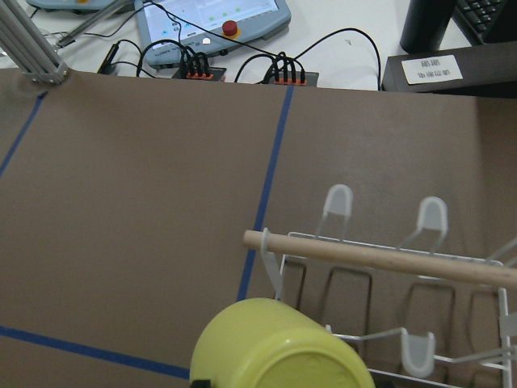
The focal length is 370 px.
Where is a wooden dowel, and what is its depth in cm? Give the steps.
Position in the image: (345, 254)
Endpoints: (391, 270), (394, 251)
Apparent size = sqrt((394 - 391)**2 + (270 - 251)**2) = 19 px
True size ~ 1.3 cm
Depth = focal length * true size / apparent size = 370 * 1.3 / 19 = 25.3 cm
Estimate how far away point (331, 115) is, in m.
0.52
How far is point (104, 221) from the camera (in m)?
0.49
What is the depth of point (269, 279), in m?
0.42
